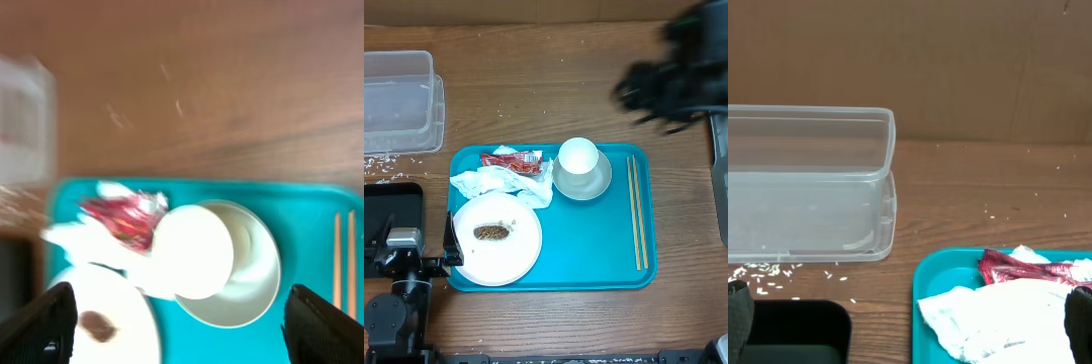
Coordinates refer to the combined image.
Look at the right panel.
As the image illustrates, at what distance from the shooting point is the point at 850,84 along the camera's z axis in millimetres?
551

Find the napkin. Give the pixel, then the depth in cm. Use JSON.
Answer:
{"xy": [1001, 313], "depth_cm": 25.6}

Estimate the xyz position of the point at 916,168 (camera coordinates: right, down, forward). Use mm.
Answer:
(10, -21, 515)

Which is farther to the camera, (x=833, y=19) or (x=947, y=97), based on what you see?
(x=947, y=97)

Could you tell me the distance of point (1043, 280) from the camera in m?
0.277

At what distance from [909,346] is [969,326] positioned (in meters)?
0.051

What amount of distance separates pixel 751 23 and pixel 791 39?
0.198ft

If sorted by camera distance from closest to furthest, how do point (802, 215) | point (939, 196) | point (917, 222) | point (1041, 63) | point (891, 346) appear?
point (891, 346) → point (802, 215) → point (917, 222) → point (939, 196) → point (1041, 63)

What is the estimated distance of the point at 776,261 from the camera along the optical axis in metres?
0.333

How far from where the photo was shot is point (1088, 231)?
39.4cm

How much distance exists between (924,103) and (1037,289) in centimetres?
38.5

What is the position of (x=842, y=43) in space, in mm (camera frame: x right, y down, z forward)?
(-106, -217, 517)

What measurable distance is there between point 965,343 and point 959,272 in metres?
0.087

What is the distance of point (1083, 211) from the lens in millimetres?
430

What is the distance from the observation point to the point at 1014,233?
0.388m

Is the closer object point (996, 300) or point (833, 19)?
point (996, 300)

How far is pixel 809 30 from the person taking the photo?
50.6 centimetres

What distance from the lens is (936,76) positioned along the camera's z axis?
0.546 metres
